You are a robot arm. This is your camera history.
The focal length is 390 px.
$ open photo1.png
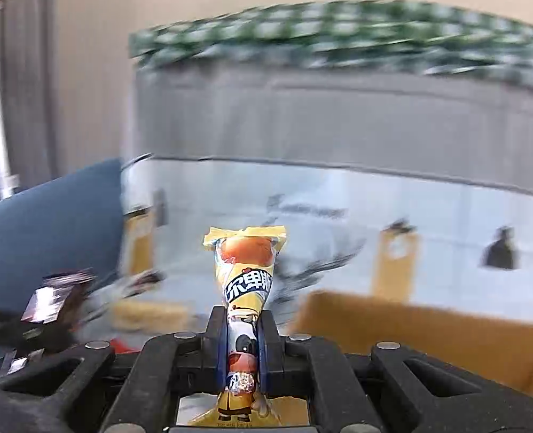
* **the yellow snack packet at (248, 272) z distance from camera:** 0.144 m
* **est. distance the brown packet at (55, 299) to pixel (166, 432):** 0.220 m
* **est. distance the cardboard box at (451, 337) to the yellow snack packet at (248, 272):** 0.311 m
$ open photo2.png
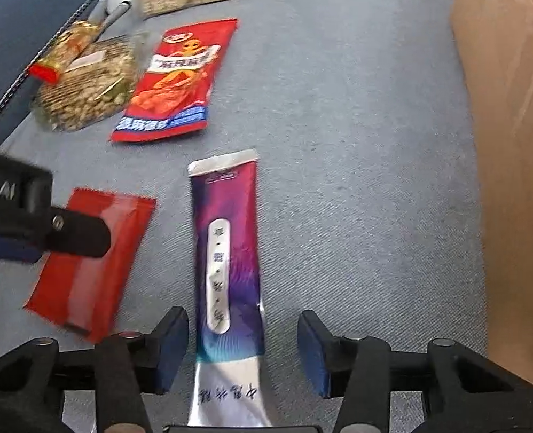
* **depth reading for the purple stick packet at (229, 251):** 0.189 m
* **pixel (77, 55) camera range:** 0.280 m
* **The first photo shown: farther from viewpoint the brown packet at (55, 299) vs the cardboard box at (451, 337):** The cardboard box
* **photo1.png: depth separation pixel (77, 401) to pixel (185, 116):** 0.636 m
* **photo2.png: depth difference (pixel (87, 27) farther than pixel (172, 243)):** 0.080 m
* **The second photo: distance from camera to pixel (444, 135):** 0.222 m
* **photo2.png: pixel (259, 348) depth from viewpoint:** 0.164 m
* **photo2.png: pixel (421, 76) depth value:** 0.251 m
